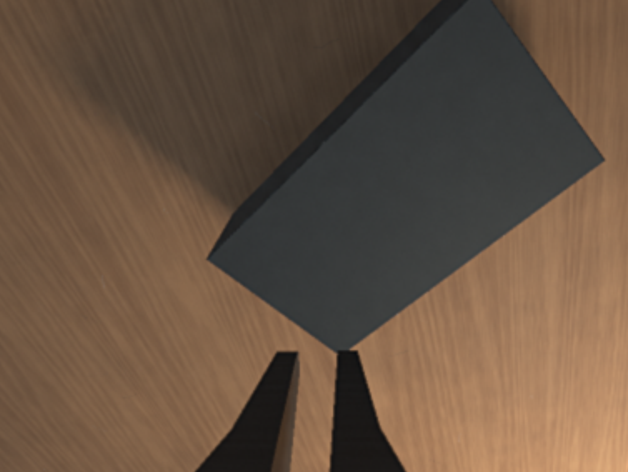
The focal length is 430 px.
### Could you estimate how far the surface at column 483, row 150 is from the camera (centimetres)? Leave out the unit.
20.1

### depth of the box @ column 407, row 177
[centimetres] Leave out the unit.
21.3

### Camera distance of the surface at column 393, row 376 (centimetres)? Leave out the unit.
36.6

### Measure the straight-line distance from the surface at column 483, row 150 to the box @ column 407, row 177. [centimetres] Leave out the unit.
4.0

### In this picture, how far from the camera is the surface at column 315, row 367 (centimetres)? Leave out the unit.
36.8

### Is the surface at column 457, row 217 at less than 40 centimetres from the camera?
yes

